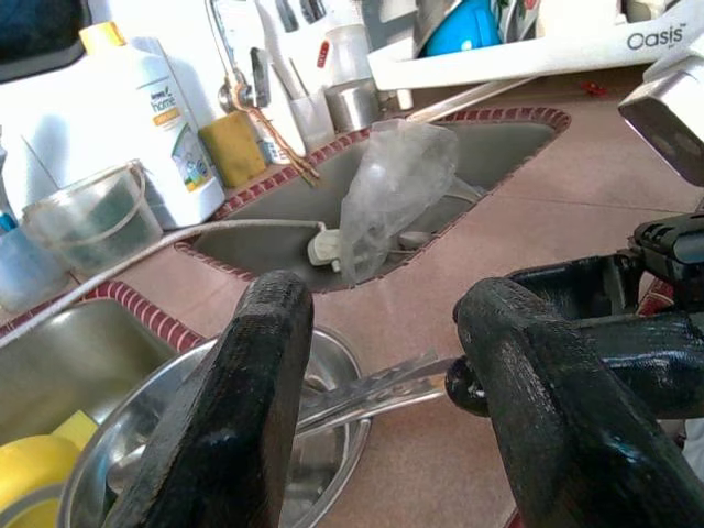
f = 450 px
[request] Using depth, how far is the surface at (685, 283) from the surface at (297, 387) in cm? Format: JSON
[reply] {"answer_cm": 13.4}
[request] Using depth, how far is the surface at (677, 124) from the surface at (102, 75) in cm? Format: JSON
[reply] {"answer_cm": 49.6}
[request] Using depth, how far is the surface at (12, 255) from the surface at (602, 393) in cm? Format: JSON
[reply] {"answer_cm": 53.1}
[request] Checking: how far is the surface at (685, 283) from my camera right now in cm? Format: JSON
[reply] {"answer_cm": 14.4}
[request] camera to the surface at (297, 387) distance pls
Measure in cm. Format: JSON
[reply] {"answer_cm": 8.8}
[request] Of the surface at (602, 393) and the surface at (677, 124), which has the smaller depth? Format: JSON
[reply] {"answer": "surface at (602, 393)"}
[request] From where this photo was taken, how far away is the surface at (12, 255) in cm? Format: JSON
[reply] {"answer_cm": 43.8}
